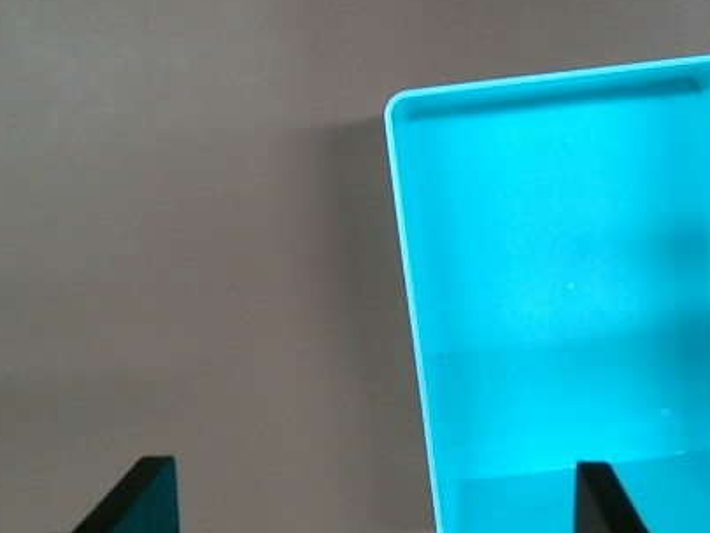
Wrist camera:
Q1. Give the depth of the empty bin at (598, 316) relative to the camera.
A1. 20.0 in

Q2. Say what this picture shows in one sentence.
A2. A bright blue plastic bin sits on a plain brownish-grey surface, with two dark gripper fingertips at the bottom edge.

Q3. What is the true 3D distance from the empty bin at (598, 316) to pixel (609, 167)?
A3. 4.5 in

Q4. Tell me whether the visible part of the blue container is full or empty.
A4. It looks empty.

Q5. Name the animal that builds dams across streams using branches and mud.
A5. The beaver.

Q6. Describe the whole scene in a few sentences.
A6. The view looks down on a smooth brownish-grey surface, with part of a bright blue, straight-sided container on the right. The left side of the surface is bare apart from a soft shadow beside the container. Two dark gripper tips poke in from the bottom edge, one on the left and one over the container.

